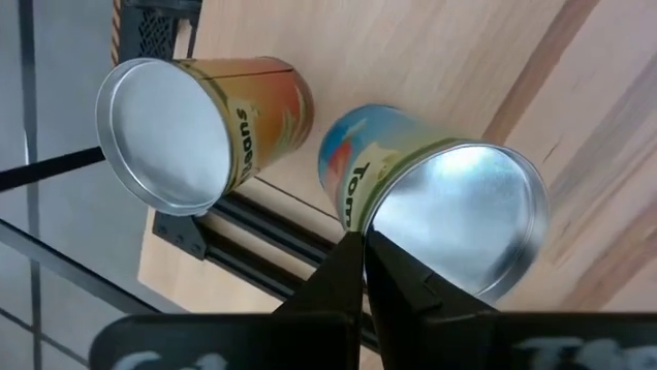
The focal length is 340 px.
> Roughly how much farther back than the orange can located at (205, 122) is the surface at (551, 266) (mm)? Leave out the unit.
125
> The surface at (256, 130) and the blue can located at (442, 226): which one is nearer to the camera?
blue can located at (442, 226)
> Measure the straight-line distance from the orange can located at (205, 122) to the blue can located at (442, 226). Report lengths in mm. Leave out the unit.
102
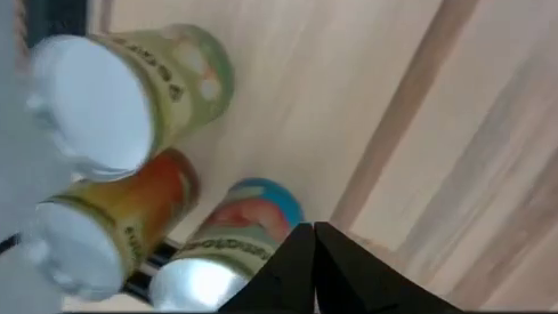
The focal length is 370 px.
> The orange can located at (113, 234) and the surface at (96, 308): which one is nearer to the camera?
orange can located at (113, 234)
> Measure the straight-line distance from the green can located at (124, 96) to the orange can located at (113, 234). Report lengths in mm. Leave out the unit.
82
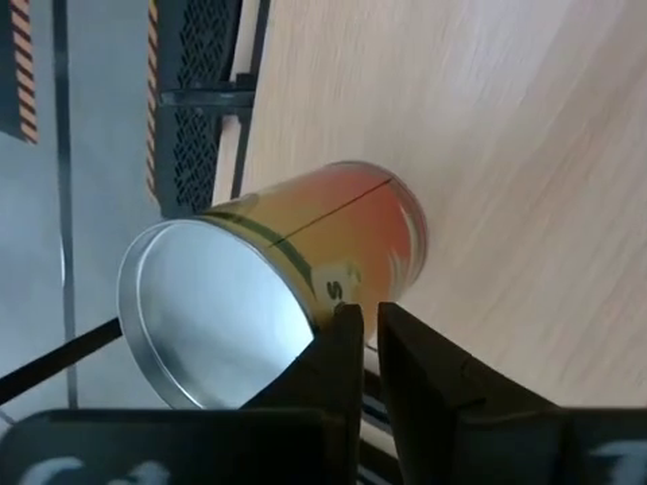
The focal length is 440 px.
> The surface at (310, 373) and the orange can located at (295, 288): which one is nearer to the camera?
surface at (310, 373)
> Measure the straight-line distance from the orange can located at (295, 288) to the surface at (383, 352). Report lengths in mm. Leave out the unit.
25
